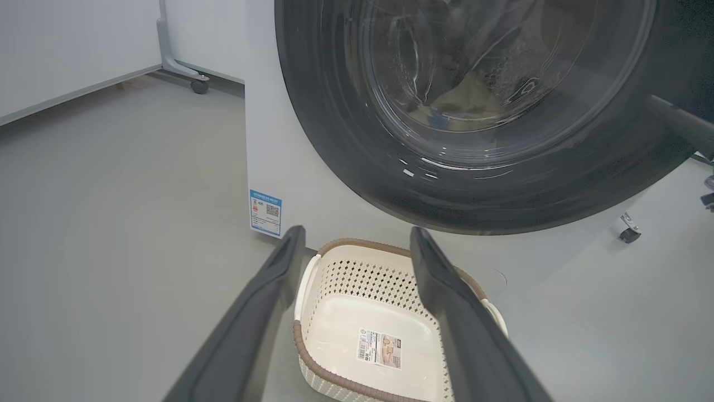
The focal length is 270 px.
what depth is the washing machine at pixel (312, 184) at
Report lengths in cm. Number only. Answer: 46.1
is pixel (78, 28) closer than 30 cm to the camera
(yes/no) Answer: no
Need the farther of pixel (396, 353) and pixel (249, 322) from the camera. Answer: pixel (396, 353)
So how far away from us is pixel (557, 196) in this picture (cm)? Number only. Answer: 34.6
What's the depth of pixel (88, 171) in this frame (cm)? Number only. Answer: 64.0
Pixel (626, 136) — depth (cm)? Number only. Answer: 29.2
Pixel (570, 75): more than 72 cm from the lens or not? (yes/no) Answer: no
